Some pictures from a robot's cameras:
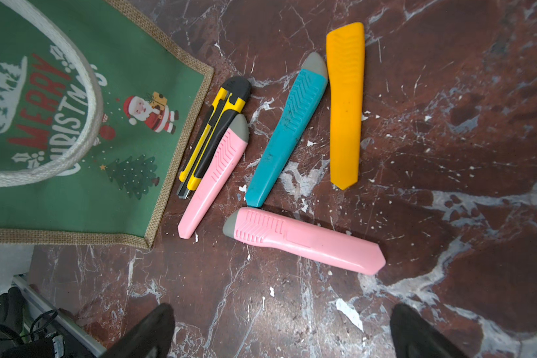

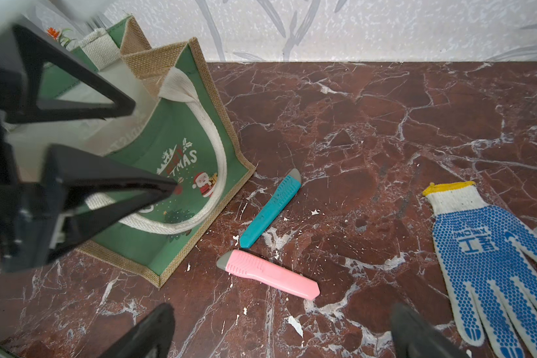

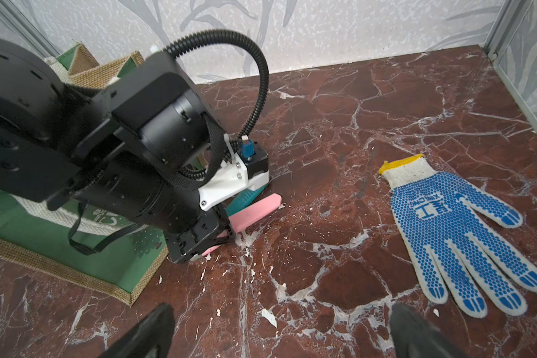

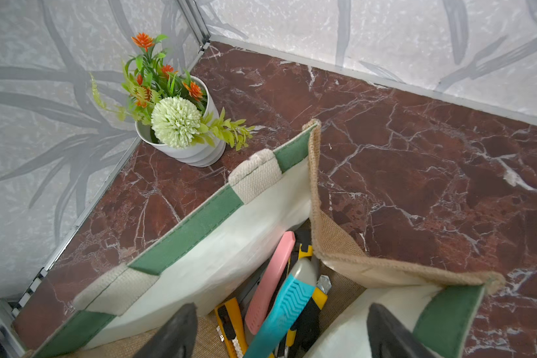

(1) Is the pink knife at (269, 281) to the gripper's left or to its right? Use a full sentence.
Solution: With the gripper as reference, the pink knife at (269, 281) sits to the left.
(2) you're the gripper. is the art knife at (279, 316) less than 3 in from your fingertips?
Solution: no
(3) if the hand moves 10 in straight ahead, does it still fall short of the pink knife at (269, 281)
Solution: no
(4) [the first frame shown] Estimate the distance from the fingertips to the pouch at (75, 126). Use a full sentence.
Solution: The straight-line distance between the gripper tips and the pouch at (75, 126) is 11 in.
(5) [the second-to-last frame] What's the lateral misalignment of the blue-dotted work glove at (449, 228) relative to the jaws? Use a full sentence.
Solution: Relative to the jaws, the side-to-side position of the blue-dotted work glove at (449, 228) is 9 in right.
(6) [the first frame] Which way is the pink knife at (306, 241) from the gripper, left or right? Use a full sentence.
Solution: Aligning the TCP with the pink knife at (306, 241) requires a shift to the right.
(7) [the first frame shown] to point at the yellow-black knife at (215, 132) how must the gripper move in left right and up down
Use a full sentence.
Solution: The alignment correction needed for the yellow-black knife at (215, 132) in the gripper's own frame is 3 in left and 1 in up.
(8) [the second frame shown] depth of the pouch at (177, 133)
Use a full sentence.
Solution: The pouch at (177, 133) sits 10 in from the camera.
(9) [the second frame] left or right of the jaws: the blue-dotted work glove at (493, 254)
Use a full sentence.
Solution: Relative to the end effector, the blue-dotted work glove at (493, 254) falls on the right.
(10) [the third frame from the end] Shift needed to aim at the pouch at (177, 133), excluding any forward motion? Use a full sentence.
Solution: Centering the claw on the pouch at (177, 133) means moving it 5 in left and 1 in up.
